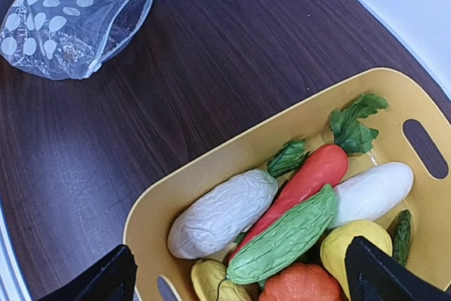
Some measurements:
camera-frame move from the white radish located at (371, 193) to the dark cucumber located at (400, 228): 5.3 centimetres right, 5.3 centimetres down and 1.1 centimetres forward
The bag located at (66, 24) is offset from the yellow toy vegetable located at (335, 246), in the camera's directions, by 31.8 centimetres left, 23.7 centimetres up and 10.0 centimetres forward.
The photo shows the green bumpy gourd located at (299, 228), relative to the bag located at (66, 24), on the right.
